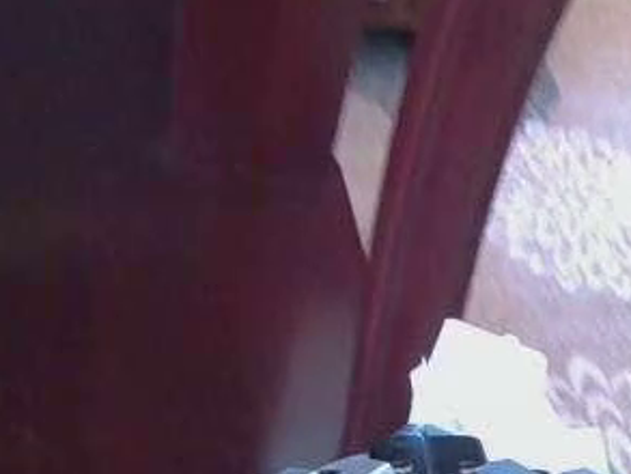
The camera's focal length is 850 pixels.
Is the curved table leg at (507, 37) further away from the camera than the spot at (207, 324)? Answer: No
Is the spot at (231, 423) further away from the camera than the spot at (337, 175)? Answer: No
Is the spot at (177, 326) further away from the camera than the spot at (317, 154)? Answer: No
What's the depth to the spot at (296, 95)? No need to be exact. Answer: About 880 mm
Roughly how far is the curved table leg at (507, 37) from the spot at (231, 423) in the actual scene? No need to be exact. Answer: About 403 mm
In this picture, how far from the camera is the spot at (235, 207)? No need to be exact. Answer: About 886 mm
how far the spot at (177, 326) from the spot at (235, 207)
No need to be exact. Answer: About 167 mm
